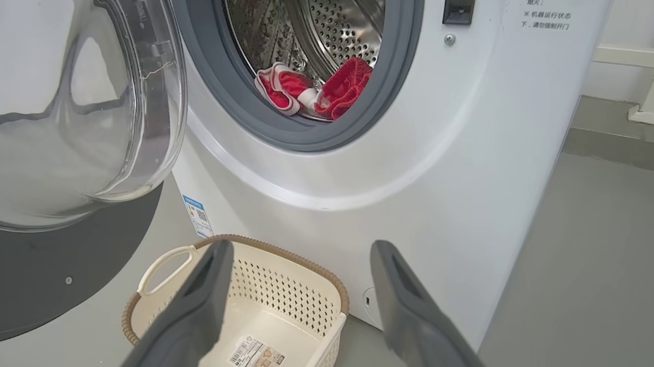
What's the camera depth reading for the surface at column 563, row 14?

~0.231 metres

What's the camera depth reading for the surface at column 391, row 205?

~0.386 metres

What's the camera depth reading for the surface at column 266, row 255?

~0.536 metres

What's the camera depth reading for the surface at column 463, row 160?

~0.317 metres

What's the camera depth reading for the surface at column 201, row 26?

~0.452 metres

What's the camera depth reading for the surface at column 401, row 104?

~0.342 metres

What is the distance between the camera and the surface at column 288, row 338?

~0.534 metres

